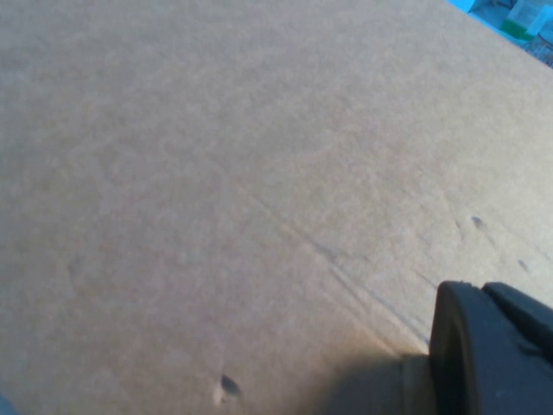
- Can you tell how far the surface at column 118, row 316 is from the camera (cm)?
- I'd estimate 10.8 cm.
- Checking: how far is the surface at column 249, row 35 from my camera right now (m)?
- It's about 0.188 m away.
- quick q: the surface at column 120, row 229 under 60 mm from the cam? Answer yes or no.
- No
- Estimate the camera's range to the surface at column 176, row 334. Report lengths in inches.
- Estimated at 4.3 in.
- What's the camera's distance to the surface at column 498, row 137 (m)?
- Roughly 0.187 m.
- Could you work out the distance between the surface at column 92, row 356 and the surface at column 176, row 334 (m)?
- About 0.017 m.
